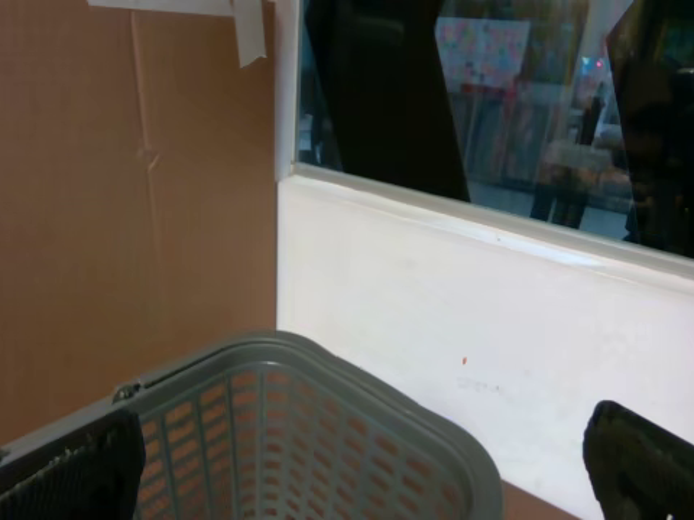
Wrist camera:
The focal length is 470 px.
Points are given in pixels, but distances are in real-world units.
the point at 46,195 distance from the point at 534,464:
68.8 centimetres
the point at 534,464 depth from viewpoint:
65.1 centimetres
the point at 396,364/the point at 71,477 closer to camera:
the point at 71,477
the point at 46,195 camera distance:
47.3 centimetres
